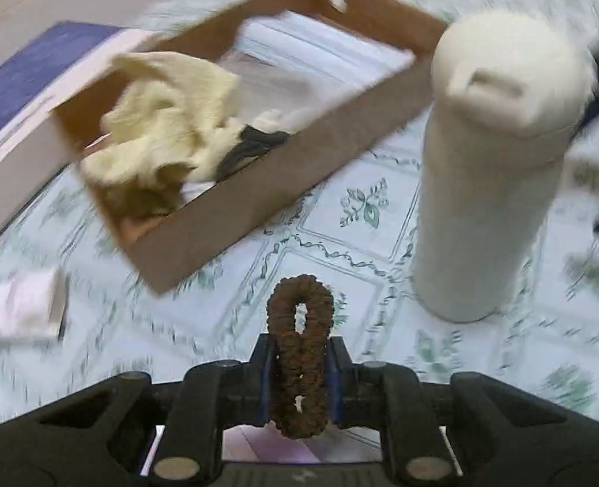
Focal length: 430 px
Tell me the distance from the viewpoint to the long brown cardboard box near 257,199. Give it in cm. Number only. 29.3
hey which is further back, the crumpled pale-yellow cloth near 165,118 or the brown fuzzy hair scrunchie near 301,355 crumpled pale-yellow cloth
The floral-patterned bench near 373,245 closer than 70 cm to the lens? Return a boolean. true
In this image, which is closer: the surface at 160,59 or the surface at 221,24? surface at 160,59
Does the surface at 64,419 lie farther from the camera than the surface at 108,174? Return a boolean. false
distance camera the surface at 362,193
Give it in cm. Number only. 32.2
